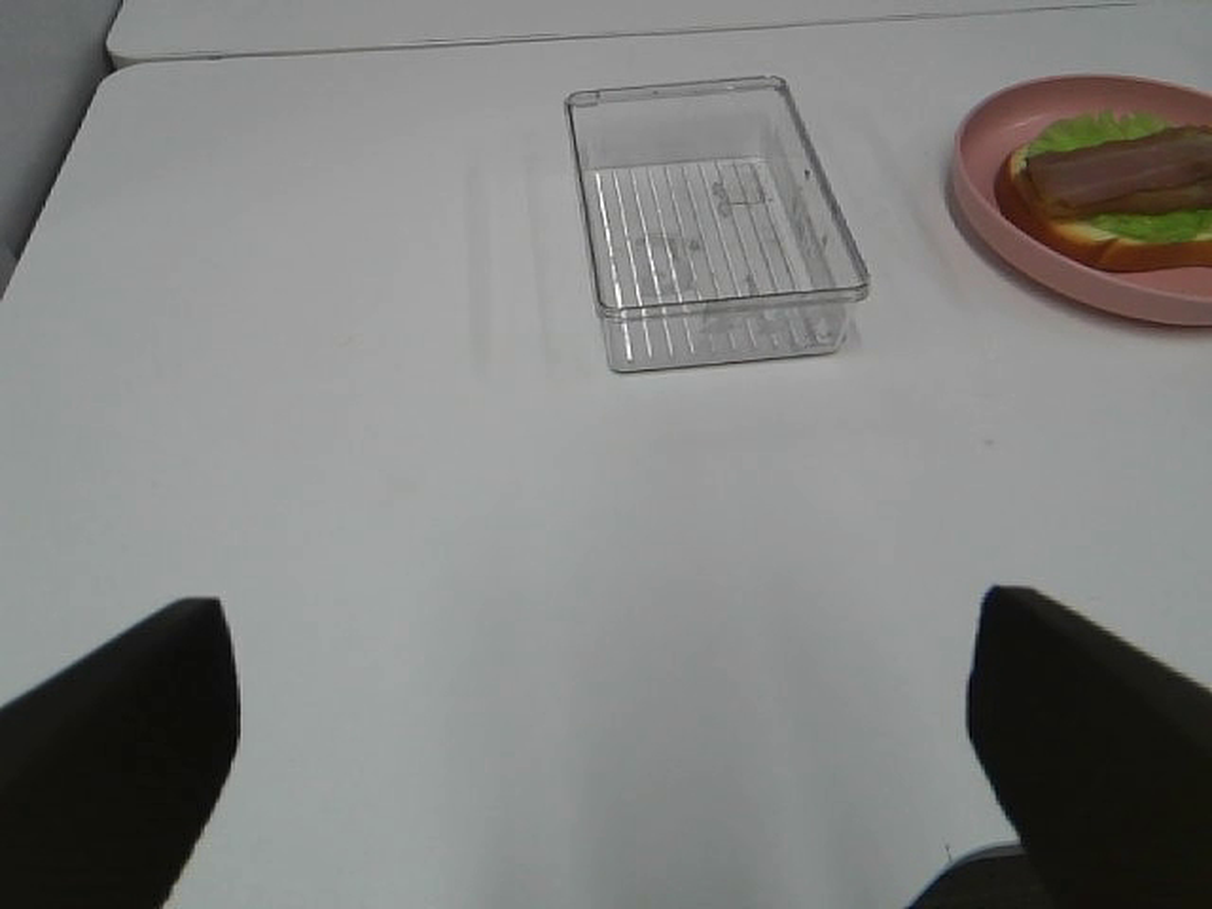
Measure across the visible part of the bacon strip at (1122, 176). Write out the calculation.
True size: about 4.0 cm
Edges: (1118, 143), (1128, 211)
Size in pixels = sqrt((1128 - 1118)^2 + (211 - 143)^2) = 69 px
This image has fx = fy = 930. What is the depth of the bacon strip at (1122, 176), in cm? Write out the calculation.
Depth = focal length * true size / size in pixels = 930 * 4.0 / 69 = 53.9 cm
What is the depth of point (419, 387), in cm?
47.4
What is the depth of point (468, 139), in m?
0.61
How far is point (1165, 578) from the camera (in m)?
0.40
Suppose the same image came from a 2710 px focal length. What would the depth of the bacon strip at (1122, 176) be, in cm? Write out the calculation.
Depth = focal length * true size / size in pixels = 2710 * 4.0 / 69 = 157.1 cm
